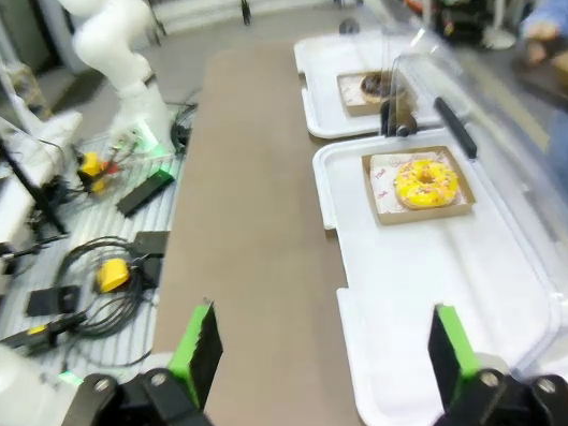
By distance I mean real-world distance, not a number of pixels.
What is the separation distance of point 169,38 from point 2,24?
2071 millimetres

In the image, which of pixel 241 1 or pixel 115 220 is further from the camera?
pixel 241 1

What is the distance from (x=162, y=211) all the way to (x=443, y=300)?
2.136 feet

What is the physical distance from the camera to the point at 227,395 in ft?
1.31

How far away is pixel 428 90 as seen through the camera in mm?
405

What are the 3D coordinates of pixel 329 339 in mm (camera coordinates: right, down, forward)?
(50, 145, 426)

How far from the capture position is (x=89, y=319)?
2.196 feet

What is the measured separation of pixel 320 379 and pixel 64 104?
3.72m

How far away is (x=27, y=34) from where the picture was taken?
3674 millimetres

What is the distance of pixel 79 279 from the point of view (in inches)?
29.47

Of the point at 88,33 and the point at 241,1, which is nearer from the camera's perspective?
the point at 88,33

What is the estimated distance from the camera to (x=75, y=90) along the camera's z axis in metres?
3.38

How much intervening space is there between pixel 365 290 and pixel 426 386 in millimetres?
140

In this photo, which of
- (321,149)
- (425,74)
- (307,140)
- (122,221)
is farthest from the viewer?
(122,221)

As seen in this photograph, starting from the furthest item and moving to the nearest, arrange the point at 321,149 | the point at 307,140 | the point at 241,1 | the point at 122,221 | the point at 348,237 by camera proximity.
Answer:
1. the point at 241,1
2. the point at 122,221
3. the point at 307,140
4. the point at 321,149
5. the point at 348,237

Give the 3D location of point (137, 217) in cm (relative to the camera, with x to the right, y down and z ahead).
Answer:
(-34.0, 1.1, 86.3)

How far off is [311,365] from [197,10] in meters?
4.10

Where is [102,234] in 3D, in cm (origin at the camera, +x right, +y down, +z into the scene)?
(-42.3, 5.1, 83.9)

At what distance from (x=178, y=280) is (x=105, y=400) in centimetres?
45.1

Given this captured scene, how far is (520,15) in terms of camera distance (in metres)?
2.75

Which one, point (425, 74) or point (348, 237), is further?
point (348, 237)

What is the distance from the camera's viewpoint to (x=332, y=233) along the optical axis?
0.54 metres

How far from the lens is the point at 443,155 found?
1.861 feet
